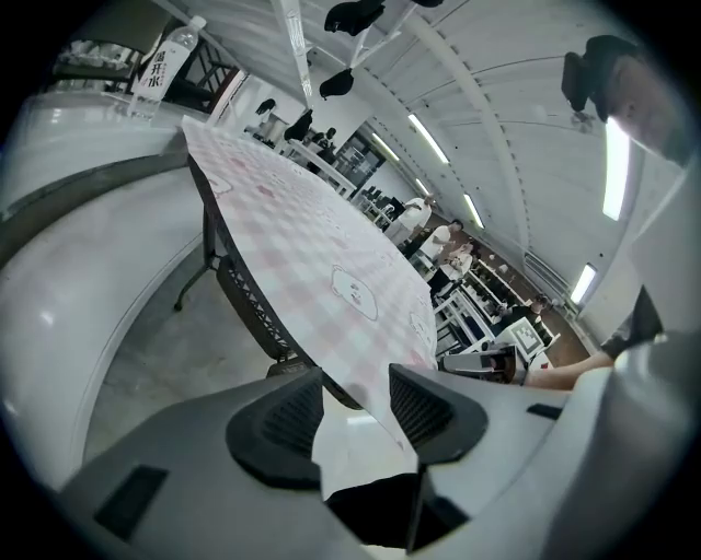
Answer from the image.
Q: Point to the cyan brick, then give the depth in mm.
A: no cyan brick in this image
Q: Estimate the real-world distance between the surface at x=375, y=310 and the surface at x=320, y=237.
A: 135 millimeters
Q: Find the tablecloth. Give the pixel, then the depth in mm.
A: x=307, y=231, 228 millimeters
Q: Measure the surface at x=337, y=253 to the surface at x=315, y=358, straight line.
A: 174 millimeters
